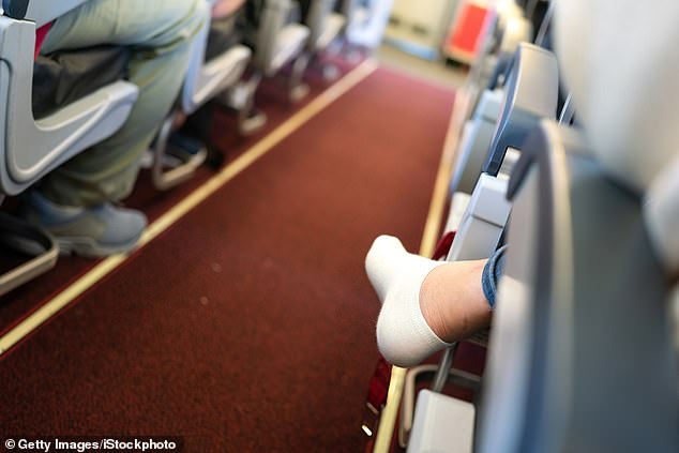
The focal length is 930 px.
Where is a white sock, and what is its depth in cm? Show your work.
Position in the image: (401, 302)
Endpoints: (389, 236), (412, 365)
Span in the image = sqrt((412 - 389)**2 + (365 - 236)**2) = 131 px
Physical span ~ 19.5 cm
Distance from the camera = focal length * physical span / span in the image = 930 * 19.5 / 131 = 138.4 cm
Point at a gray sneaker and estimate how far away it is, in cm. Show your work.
Position in the image: (86, 226)
Endpoints: (19, 212), (139, 237)
Span in the image = sqrt((139 - 19)**2 + (237 - 212)**2) = 123 px
Physical span ~ 27.7 cm
Distance from the camera = focal length * physical span / span in the image = 930 * 27.7 / 123 = 209.4 cm
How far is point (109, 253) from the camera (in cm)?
214.1
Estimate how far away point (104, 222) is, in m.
2.117
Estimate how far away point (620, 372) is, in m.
0.883
